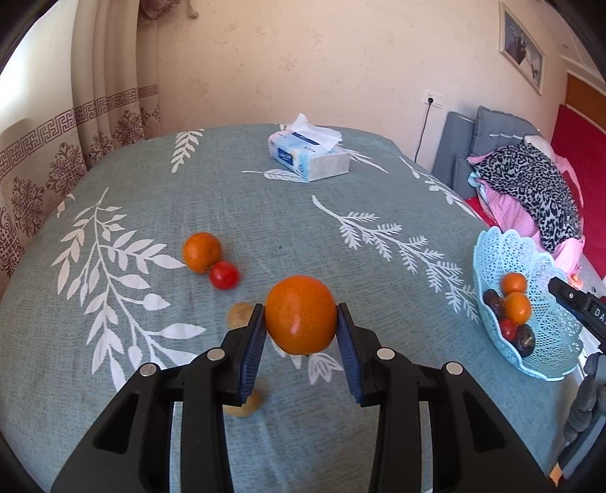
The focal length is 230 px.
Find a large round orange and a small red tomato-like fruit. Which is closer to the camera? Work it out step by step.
Large round orange: at (300, 314), depth ~ 10.2 cm
Small red tomato-like fruit: at (224, 275), depth ~ 19.3 cm
Comparison: 10.2 < 19.3
Answer: large round orange
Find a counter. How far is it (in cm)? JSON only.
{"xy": [265, 212], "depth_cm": 28.6}
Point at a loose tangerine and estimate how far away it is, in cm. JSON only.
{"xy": [202, 252], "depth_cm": 19.5}
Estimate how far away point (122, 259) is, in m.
0.208
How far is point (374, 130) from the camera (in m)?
1.158
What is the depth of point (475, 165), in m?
1.097
